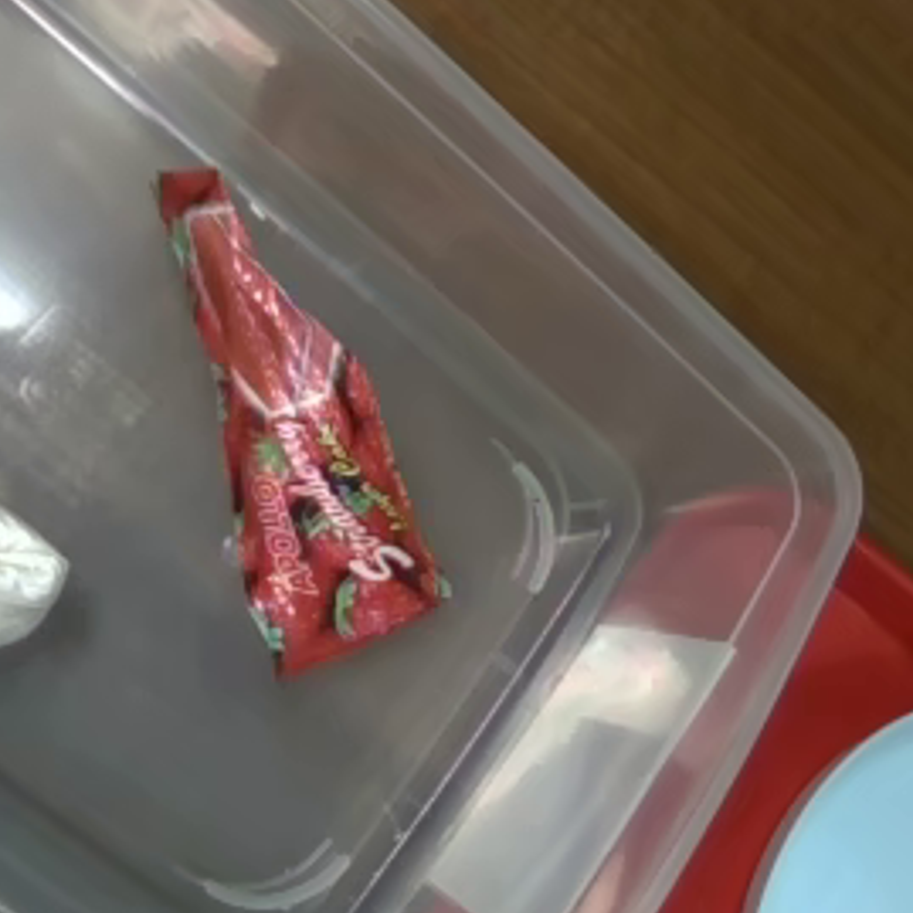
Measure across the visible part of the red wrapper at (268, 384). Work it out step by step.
Physical size ≈ 13.5 cm
Endpoints: (190, 172), (365, 643)
Size in pixels = √((365 - 190)² + (643 - 172)²) = 502 px
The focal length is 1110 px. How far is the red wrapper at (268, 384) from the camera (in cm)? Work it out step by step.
Depth = focal length × physical size / size in pixels = 1110 × 13.5 / 502 = 29.9 cm
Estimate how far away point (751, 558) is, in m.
0.258
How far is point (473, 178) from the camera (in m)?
0.251
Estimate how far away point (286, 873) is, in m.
0.291
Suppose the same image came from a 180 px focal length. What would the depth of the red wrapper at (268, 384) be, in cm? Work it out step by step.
Depth = focal length × physical size / size in pixels = 180 × 13.5 / 502 = 4.8 cm
